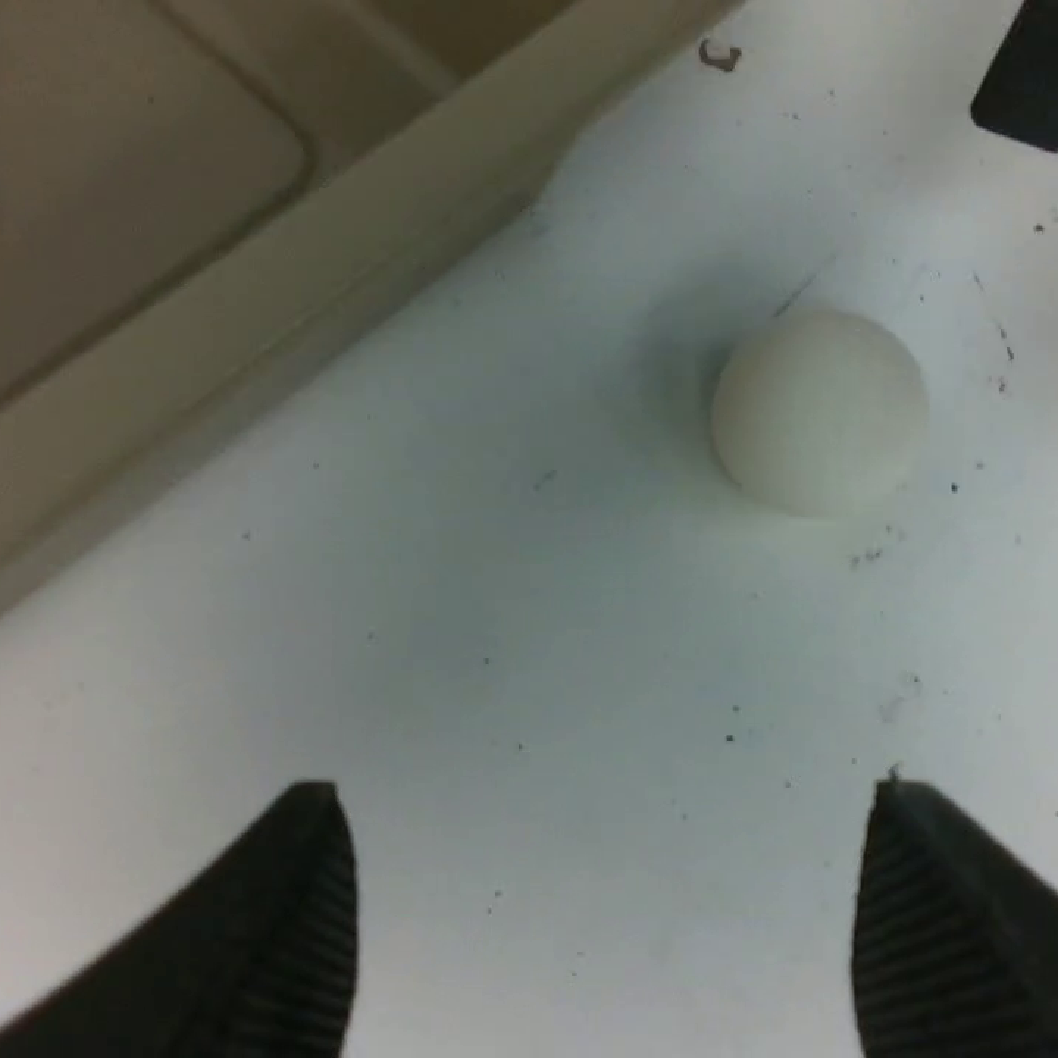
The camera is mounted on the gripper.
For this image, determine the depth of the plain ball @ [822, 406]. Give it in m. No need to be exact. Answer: Around 0.25 m.
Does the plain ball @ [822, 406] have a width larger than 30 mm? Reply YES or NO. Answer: YES.
